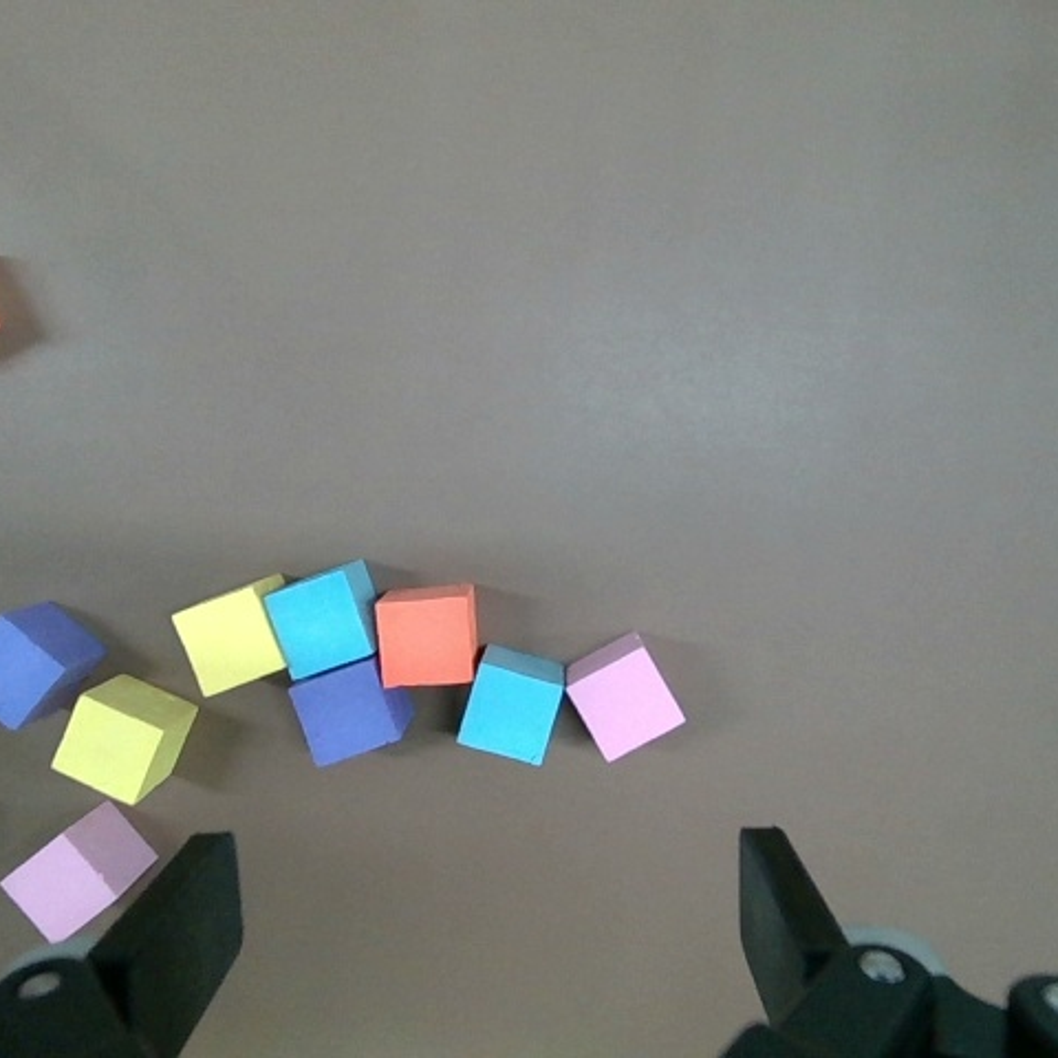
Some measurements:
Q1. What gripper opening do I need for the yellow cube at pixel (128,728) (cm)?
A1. Probably around 7.9 centimeters.

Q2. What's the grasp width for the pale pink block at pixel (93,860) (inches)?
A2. The pale pink block at pixel (93,860): about 2.3 inches.

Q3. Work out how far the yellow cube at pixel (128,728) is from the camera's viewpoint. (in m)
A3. Around 0.577 meters.

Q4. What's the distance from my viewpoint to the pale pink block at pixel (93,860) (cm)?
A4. Somewhere near 58.9 centimeters.

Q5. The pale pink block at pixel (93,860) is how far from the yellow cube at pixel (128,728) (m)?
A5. About 0.101 meters.

